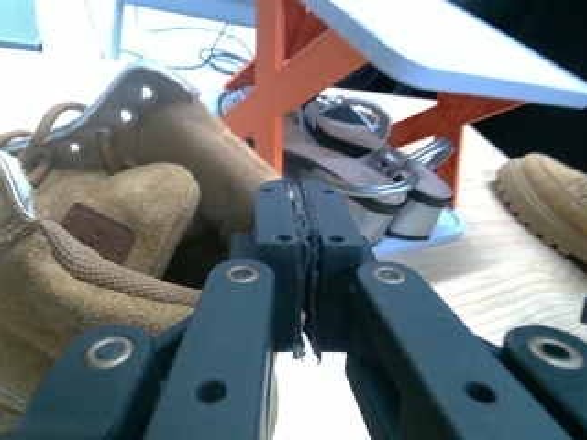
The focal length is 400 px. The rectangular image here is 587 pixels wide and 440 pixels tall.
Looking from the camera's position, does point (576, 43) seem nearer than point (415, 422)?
No

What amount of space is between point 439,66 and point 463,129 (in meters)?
0.25

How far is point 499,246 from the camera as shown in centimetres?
45.5

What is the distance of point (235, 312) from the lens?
0.07 m

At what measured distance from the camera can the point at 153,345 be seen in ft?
0.20

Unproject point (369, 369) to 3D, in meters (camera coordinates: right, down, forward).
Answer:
(0.015, 0.029, 0.079)

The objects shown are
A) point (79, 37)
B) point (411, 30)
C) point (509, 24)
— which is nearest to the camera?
point (411, 30)

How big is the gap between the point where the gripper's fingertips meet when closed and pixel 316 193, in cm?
1.2

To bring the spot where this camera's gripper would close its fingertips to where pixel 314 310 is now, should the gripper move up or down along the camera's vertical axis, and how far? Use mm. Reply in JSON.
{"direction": "down", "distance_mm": 19}

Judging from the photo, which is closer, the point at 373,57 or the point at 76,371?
the point at 76,371

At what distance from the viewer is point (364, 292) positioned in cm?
7.5

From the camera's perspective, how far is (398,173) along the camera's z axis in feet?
1.07

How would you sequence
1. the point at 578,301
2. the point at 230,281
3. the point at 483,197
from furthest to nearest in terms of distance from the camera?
the point at 483,197 → the point at 578,301 → the point at 230,281

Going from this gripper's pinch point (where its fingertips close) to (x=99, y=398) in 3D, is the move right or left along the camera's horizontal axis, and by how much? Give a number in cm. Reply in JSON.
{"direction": "left", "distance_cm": 2.7}

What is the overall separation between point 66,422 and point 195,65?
2081 mm

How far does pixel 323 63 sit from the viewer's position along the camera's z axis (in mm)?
252

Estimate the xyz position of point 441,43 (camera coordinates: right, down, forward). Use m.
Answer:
(0.093, -0.112, 0.257)

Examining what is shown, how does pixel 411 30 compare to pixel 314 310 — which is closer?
pixel 314 310

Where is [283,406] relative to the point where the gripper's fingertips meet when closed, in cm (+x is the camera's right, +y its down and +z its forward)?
(-0.9, 10.6, 11.9)

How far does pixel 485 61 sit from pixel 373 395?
0.847 feet

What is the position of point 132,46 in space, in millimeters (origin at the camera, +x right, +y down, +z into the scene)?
(-754, -812, 1810)

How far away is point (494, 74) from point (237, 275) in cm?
23.5

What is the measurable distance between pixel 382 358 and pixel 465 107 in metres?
0.42

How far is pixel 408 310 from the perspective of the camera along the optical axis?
0.222ft

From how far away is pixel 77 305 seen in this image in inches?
3.73

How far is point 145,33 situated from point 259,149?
2001 mm

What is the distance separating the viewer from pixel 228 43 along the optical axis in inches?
88.20
